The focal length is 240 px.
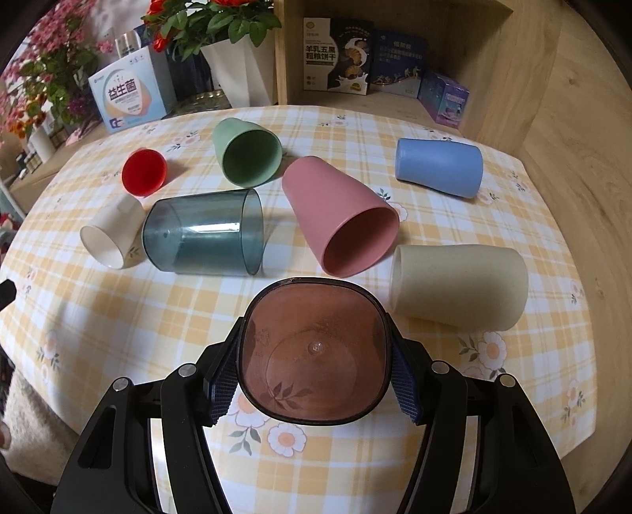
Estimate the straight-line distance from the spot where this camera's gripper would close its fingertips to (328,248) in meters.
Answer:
0.092

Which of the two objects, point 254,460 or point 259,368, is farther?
point 254,460

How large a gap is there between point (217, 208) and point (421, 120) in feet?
1.757

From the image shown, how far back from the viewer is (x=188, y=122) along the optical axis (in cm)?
39.8

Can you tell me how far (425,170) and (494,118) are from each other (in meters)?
0.322

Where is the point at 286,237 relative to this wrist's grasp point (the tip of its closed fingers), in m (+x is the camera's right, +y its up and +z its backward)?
(-0.025, 0.060, -0.101)

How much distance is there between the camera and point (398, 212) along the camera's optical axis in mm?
253

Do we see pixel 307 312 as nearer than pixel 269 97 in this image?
Yes

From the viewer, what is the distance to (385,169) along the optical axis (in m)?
0.298

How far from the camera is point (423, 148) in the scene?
240mm

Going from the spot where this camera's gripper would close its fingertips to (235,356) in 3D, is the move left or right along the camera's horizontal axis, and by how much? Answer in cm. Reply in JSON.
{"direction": "left", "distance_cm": 3.2}

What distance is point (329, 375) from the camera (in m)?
0.084

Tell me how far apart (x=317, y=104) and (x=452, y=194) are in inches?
15.26

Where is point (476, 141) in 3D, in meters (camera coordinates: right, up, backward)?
(0.359, 0.263, -0.394)

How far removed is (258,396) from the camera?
0.266 ft

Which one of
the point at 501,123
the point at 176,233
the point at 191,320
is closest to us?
the point at 176,233

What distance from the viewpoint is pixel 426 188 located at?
0.916 feet

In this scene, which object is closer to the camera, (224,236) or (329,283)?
(329,283)

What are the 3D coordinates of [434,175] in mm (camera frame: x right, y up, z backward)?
(144, 102, -248)

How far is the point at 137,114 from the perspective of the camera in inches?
18.46

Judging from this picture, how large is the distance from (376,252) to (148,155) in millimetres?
300

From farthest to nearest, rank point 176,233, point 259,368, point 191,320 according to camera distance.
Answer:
point 191,320 > point 176,233 > point 259,368

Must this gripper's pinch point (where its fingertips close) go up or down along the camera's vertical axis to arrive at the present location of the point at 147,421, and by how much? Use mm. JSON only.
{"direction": "down", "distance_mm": 19}

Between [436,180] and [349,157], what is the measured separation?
0.121 m

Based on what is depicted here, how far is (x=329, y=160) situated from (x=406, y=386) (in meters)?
0.291

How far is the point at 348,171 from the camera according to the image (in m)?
0.290

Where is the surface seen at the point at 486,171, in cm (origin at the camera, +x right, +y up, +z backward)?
(30.5, 15.9, -32.5)
